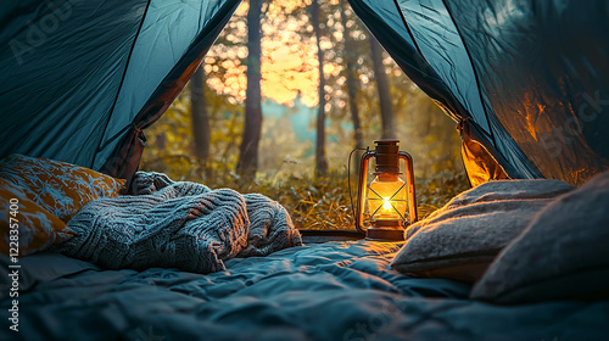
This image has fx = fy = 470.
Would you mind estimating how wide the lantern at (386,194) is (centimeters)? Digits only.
15
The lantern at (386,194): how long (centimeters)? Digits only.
28
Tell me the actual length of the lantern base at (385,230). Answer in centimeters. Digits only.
10
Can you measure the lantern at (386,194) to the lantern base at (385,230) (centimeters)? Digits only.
11
